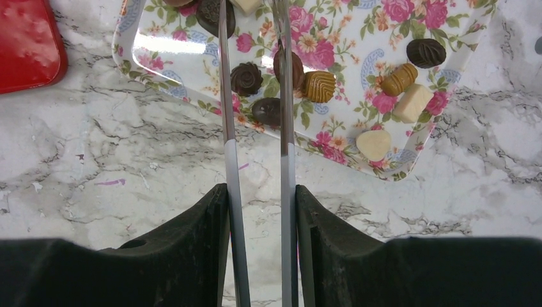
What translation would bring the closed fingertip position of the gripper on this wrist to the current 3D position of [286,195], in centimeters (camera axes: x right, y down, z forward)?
(1.2, 0.0, -1.9)

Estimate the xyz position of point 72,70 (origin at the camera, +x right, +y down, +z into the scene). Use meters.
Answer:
(-0.165, -0.069, 0.226)

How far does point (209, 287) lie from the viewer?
0.314 feet

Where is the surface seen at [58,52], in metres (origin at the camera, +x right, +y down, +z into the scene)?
(-0.165, -0.079, 0.211)

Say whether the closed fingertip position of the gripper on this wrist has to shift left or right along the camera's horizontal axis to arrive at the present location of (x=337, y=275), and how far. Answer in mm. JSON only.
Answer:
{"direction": "right", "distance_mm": 17}

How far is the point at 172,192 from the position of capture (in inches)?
10.43

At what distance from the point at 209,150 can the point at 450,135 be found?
0.842 ft

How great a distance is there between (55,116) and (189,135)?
0.362 feet

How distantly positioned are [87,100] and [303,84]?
0.613ft

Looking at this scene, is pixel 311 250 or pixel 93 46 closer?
pixel 311 250

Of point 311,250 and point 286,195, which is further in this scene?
point 286,195

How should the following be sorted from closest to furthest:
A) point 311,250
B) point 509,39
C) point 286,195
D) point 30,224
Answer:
point 311,250 < point 286,195 < point 30,224 < point 509,39

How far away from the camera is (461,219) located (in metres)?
0.332

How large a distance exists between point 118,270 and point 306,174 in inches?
9.66

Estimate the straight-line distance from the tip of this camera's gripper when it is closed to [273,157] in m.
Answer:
0.125

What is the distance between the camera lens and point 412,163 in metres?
0.282

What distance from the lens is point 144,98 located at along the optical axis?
24.0 cm

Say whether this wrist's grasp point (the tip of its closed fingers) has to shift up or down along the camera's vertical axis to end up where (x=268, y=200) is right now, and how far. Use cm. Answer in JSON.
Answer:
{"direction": "down", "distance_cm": 2.7}

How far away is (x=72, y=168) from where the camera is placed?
0.244m

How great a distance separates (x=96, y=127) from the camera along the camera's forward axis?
0.239 metres

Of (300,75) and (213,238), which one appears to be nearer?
(213,238)

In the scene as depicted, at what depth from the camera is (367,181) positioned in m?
0.297

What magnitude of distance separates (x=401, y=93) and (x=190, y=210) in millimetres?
246

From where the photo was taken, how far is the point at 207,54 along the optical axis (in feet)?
0.776

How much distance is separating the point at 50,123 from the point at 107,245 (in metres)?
0.123

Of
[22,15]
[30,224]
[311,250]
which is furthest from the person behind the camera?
[30,224]

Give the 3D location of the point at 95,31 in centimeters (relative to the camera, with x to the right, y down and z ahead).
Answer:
(-14.3, -10.0, 22.2)
